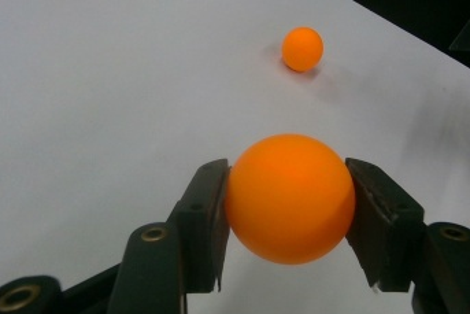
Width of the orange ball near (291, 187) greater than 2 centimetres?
yes
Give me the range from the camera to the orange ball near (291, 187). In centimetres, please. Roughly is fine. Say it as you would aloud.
seven centimetres
